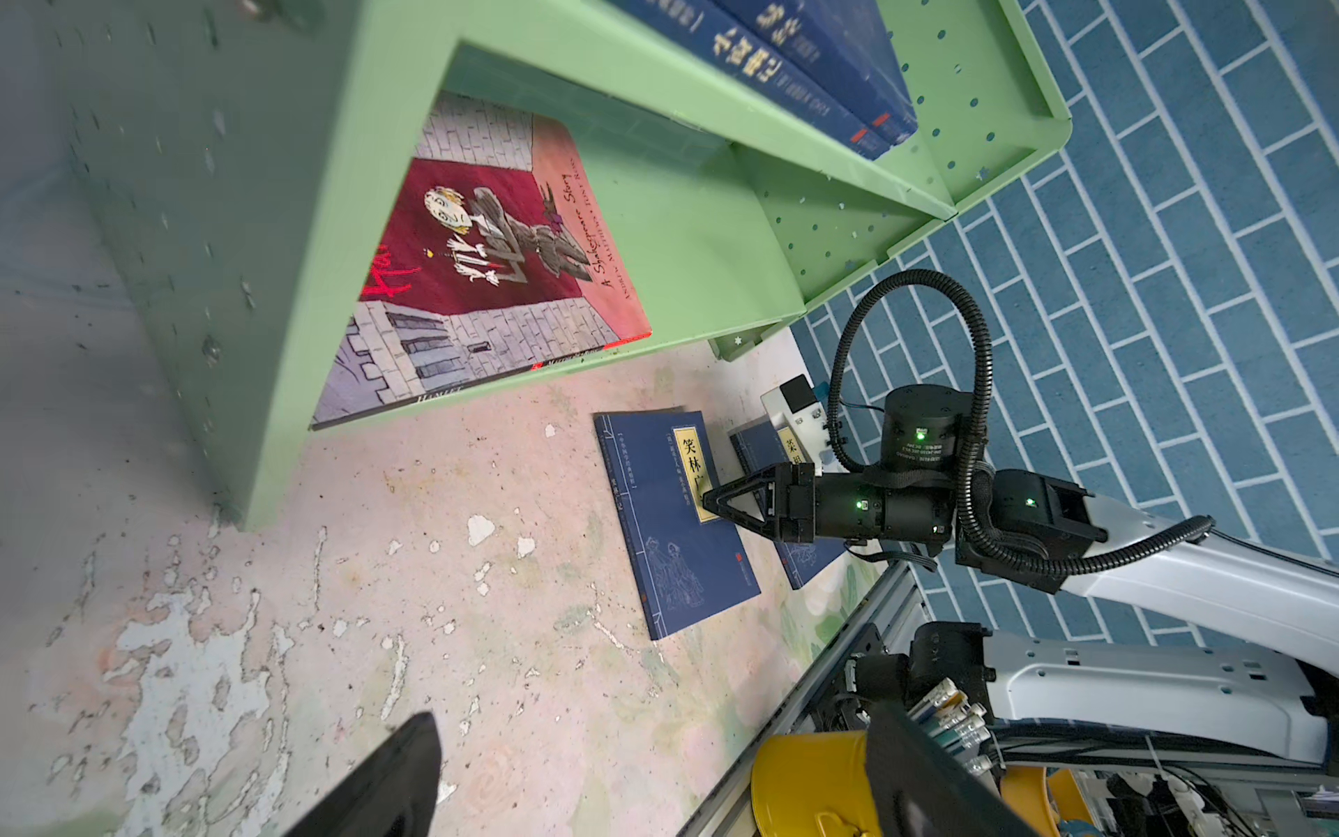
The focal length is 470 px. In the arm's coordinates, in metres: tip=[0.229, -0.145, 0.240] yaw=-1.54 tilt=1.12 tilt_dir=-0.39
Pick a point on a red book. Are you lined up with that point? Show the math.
Red book: pixel (499, 289)
Spot straight below the gripper: (358, 735)
Offset right in the picture ≈ -0.017 m, ignoring height (the point only appears right of the landing spot because of the viewpoint)
Offset up in the picture ≈ 0.177 m
Picture right, in the arm's axes = (cos(yaw), sin(yaw)) = (cos(-1.54), sin(-1.54)) = (0.031, -1.000)
Picture up, in the arm's axes = (-sin(yaw), cos(yaw)) = (1.000, 0.031)
Move = offset right × picture right + offset up × picture up = -0.017 × (0.031, -1.000) + 0.177 × (1.000, 0.031) = (0.176, 0.022) m
Goal = tip + move = (0.229, -0.145) + (0.176, 0.022) = (0.405, -0.123) m
Length of the move = √(0.176² + 0.022²) = 0.177 m
Lined up (within 0.02 m)? 0.177 ≥ 0.02, so no
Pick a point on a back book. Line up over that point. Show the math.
Back book: pixel (685, 547)
Spot straight below the gripper: (358, 735)
Offset right in the picture ≈ 0.235 m
Offset up in the picture ≈ 0.142 m
Picture right, in the arm's axes = (cos(yaw), sin(yaw)) = (cos(-1.54), sin(-1.54)) = (0.031, -1.000)
Picture up, in the arm's axes = (-sin(yaw), cos(yaw)) = (1.000, 0.031)
Move = offset right × picture right + offset up × picture up = 0.235 × (0.031, -1.000) + 0.142 × (1.000, 0.031) = (0.149, -0.231) m
Goal = tip + move = (0.229, -0.145) + (0.149, -0.231) = (0.378, -0.376) m
Length of the move = √(0.149² + (-0.231)²) = 0.275 m
Lined up to begin with (within 0.02 m)? 0.275 ≥ 0.02, so no
